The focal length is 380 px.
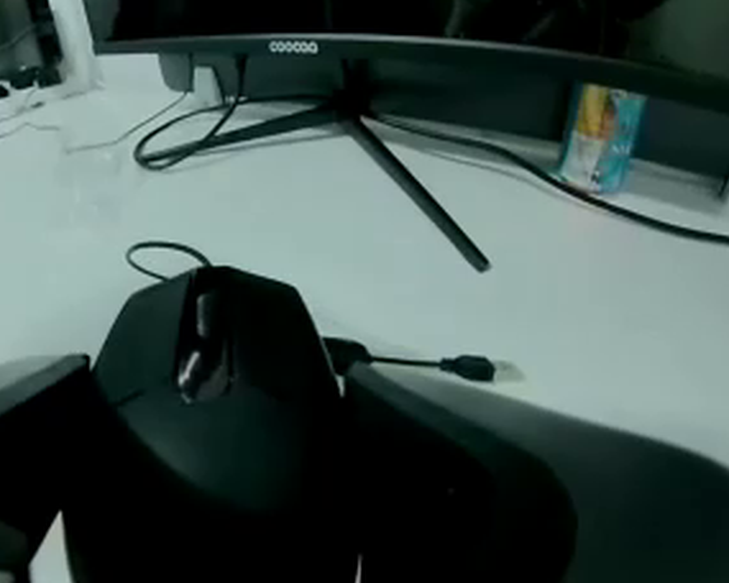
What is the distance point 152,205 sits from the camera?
0.28 m

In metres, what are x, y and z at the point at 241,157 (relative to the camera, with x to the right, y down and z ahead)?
(-0.111, -0.124, 0.336)

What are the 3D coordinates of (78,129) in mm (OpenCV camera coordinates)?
(-382, -209, 393)

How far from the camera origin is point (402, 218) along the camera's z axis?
0.28 meters

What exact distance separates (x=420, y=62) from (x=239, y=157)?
191 millimetres

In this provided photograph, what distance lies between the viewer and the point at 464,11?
20.1 cm

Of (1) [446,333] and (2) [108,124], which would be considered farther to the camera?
(2) [108,124]

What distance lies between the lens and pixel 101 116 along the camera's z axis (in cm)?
42.4

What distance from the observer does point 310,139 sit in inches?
14.18

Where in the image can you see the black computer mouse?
(216, 479)

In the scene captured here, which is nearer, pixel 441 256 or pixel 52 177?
pixel 441 256

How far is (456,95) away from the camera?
347 millimetres

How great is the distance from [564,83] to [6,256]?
0.48 meters

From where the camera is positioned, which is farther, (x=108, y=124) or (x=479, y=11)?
(x=108, y=124)

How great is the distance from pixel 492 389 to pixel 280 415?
0.13m

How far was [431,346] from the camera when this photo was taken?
212 mm

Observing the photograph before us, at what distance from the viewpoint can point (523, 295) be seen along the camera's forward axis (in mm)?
239

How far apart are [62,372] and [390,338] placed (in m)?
0.16
